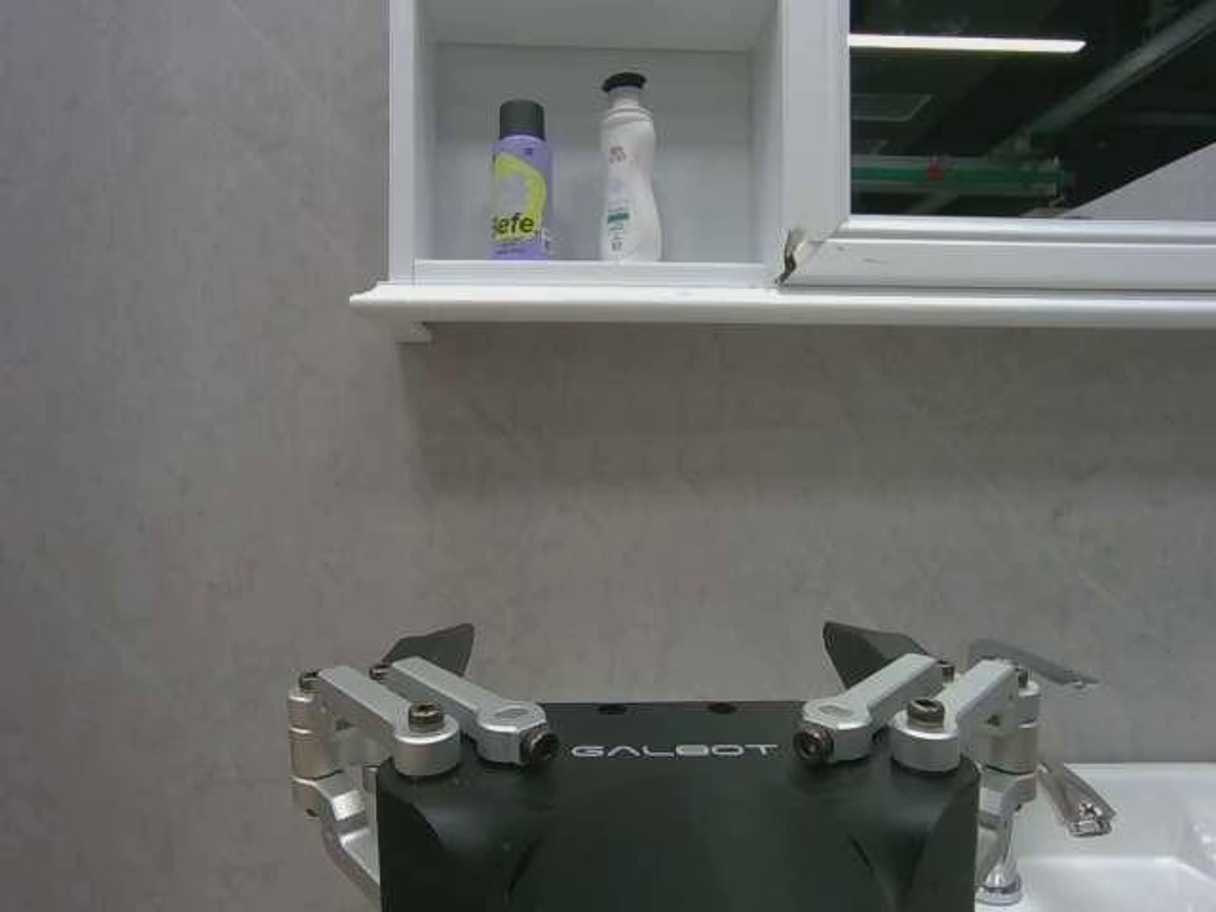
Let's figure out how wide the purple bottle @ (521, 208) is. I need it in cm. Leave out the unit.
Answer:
4.2
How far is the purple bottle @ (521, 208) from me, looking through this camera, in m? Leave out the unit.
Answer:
0.534
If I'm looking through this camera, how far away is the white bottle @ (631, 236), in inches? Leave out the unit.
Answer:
21.6
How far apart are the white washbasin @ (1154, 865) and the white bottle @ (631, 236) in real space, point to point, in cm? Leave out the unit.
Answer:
66.0
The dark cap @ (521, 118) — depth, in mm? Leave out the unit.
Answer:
538
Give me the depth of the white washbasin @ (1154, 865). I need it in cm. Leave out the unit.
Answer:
60.4
